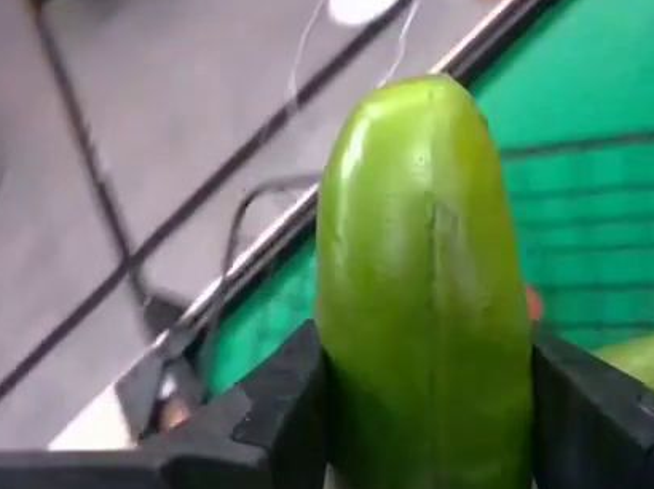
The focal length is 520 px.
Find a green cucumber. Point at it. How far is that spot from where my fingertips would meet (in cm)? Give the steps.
Where the fingertips would meet: at (425, 343), depth ≈ 11.0 cm
Green cucumber: at (425, 295), depth ≈ 7.9 cm
Forward = object depth - fingertip depth = 7.9 - 11.0 = -3.1 cm
Right of the fingertips ≈ -0.3 cm
Down from the fingertips ≈ -1.3 cm
Total distance = √(forward² + right² + down²) = √((-3.1)² + (-0.3)² + (-1.3)²) = 3.4 cm
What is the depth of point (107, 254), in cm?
197.7
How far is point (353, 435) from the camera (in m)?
0.09
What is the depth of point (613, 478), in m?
0.07
